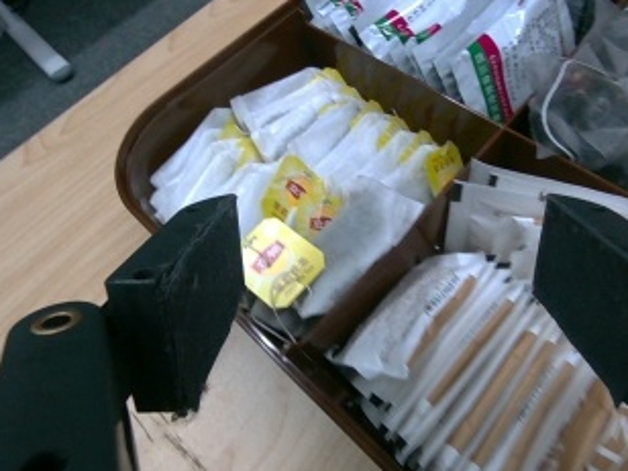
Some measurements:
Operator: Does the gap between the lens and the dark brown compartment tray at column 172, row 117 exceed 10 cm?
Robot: yes
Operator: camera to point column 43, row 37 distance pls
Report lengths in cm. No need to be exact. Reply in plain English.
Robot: 159 cm.
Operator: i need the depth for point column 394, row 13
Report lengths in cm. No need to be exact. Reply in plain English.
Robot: Point column 394, row 13 sits about 21 cm away.
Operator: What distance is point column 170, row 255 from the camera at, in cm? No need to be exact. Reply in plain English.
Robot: The depth is 8 cm.
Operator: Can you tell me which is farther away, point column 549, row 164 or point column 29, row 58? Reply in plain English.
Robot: Point column 29, row 58 sits farther back.
